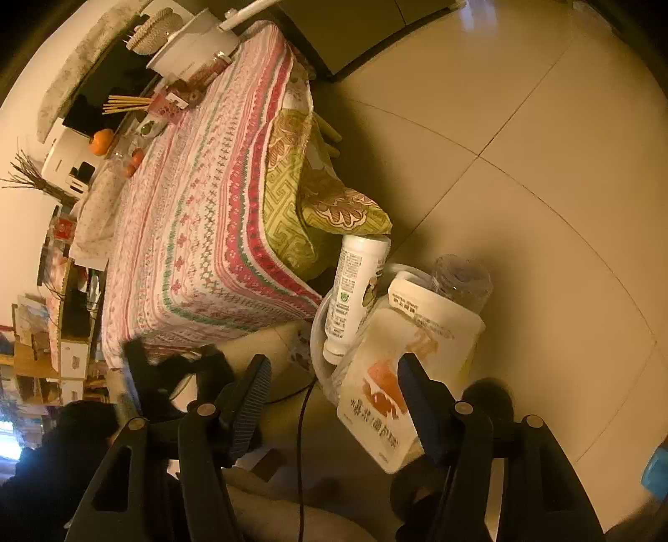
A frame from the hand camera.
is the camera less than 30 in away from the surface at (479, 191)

yes

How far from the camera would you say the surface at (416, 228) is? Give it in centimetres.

Roughly 46 cm.

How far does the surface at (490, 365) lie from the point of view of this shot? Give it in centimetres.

The camera is 36 cm from the surface at (490, 365).

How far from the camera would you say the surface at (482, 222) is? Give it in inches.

It's roughly 16 in from the lens.

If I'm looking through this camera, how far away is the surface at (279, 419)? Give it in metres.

It's roughly 0.52 m from the lens.

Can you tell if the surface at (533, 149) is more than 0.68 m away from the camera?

no

